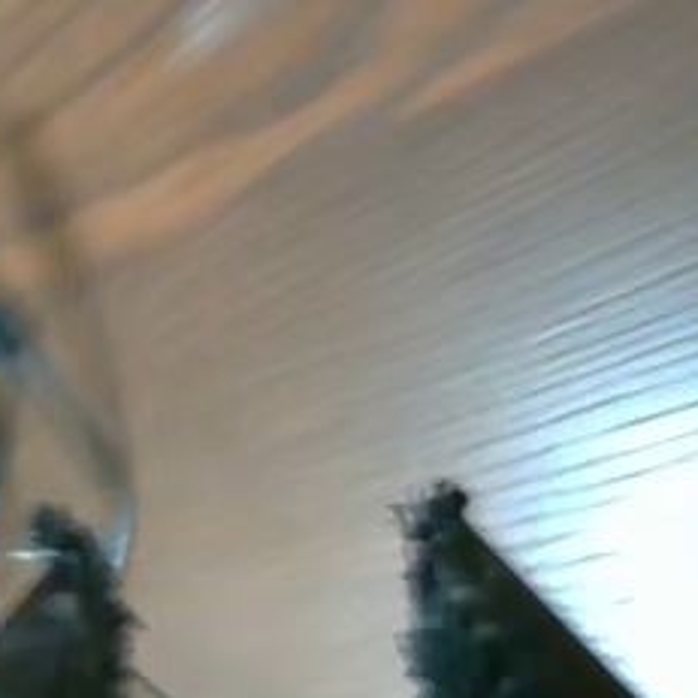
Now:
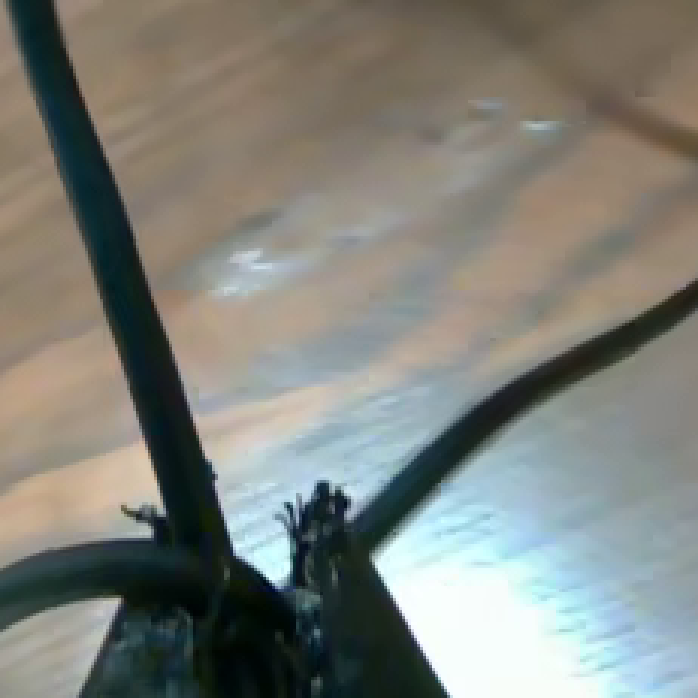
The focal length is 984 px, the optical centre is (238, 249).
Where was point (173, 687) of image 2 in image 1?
on the gripper
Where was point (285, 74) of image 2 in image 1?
out of view
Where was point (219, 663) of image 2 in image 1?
on the gripper
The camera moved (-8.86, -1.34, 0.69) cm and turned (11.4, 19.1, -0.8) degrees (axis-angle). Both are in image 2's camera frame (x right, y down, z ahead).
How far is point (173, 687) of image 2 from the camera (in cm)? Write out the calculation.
Same point in image 1: it moves with the camera, so can't triangulate
Depth: about 6.6 cm
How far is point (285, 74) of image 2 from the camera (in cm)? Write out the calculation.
Same point in image 1: out of view, so can't triangulate
Depth: about 21.8 cm
